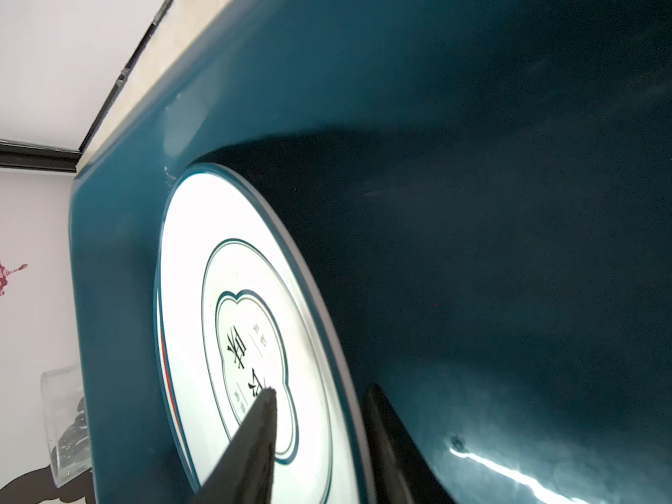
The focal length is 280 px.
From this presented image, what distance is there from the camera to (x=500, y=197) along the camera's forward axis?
9.2 cm

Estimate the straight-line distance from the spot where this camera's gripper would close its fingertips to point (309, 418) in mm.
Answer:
18

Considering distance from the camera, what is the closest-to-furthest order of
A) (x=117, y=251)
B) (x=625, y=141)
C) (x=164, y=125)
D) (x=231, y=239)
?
1. (x=625, y=141)
2. (x=164, y=125)
3. (x=231, y=239)
4. (x=117, y=251)

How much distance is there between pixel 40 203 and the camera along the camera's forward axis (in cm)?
47.6

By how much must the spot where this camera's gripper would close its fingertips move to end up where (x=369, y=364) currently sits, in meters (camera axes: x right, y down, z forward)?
(0.021, 0.000, 0.033)

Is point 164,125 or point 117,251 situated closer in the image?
point 164,125

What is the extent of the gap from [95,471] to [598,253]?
312 millimetres

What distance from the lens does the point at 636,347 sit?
0.256 ft

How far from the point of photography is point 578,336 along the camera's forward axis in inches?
3.34

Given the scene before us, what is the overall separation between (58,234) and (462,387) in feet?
2.244

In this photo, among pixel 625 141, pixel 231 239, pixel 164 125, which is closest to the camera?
pixel 625 141

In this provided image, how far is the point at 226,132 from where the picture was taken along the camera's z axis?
4.14 inches

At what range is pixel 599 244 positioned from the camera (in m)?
0.080

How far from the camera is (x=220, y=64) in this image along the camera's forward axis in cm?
6.9

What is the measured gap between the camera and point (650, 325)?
0.076m

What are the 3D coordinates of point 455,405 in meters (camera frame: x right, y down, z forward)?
(0.043, 0.052, 0.108)

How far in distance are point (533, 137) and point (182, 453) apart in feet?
0.863

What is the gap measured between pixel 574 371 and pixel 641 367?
1.3 centimetres

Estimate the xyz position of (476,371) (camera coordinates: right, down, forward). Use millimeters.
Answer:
(48, 39, 102)

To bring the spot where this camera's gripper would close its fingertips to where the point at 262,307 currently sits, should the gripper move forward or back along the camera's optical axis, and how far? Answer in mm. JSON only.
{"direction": "forward", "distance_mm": 28}

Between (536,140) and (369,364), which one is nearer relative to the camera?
(536,140)

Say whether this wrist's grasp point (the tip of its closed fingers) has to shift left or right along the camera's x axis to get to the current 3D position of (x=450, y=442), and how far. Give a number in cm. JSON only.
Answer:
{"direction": "right", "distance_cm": 4.9}

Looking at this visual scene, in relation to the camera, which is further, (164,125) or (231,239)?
(231,239)

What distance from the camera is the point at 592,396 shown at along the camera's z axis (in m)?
0.085

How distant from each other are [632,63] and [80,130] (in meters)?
0.637

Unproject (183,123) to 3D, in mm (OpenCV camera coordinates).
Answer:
(-57, -45, 100)

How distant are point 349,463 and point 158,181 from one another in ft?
0.549
